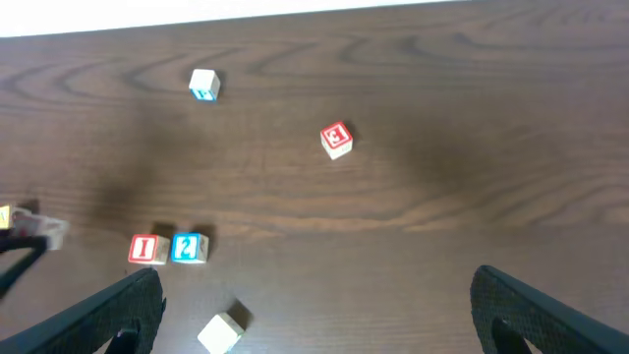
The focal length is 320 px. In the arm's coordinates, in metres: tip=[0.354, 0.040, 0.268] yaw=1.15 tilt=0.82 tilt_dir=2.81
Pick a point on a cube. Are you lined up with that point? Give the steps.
Cube: pixel (337, 139)
Where the gripper would land if lowered vertically: (334, 301)
Gap right in the image: about 0.007 m
Gap up in the image: about 0.183 m
Image right, in the arm's axes = (cos(yaw), sin(yaw)) = (cos(1.15), sin(1.15)) = (0.408, 0.913)
Image up, in the arm's axes = (-sin(yaw), cos(yaw)) = (-0.913, 0.408)
Move = gap right * image right + gap up * image up = 0.007 * (0.408, 0.913) + 0.183 * (-0.913, 0.408) = (-0.164, 0.081) m
Goal = tip + move = (0.354, 0.040) + (-0.164, 0.081) = (0.190, 0.121) m
Distance to move = sqrt((-0.164)^2 + 0.081^2) = 0.183 m
Lined up (within 0.02 m)? 0.183 >= 0.02, so no
